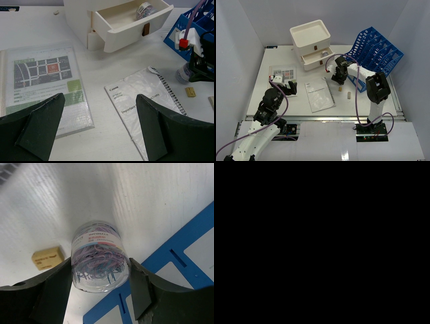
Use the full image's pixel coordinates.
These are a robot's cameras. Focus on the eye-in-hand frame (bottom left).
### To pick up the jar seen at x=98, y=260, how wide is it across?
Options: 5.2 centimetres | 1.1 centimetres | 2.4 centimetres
5.2 centimetres

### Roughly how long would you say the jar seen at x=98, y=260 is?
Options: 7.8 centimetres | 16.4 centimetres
7.8 centimetres

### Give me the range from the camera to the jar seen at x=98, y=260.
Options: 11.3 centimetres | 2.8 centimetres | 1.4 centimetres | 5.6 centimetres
11.3 centimetres

